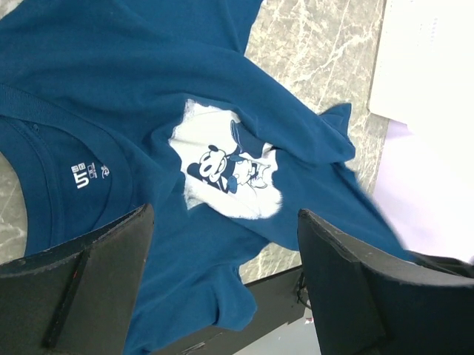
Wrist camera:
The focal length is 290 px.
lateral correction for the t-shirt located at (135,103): left: 9.2 centimetres
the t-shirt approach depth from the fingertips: 14.8 centimetres
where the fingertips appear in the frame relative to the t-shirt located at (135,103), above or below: below
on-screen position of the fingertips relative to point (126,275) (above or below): above
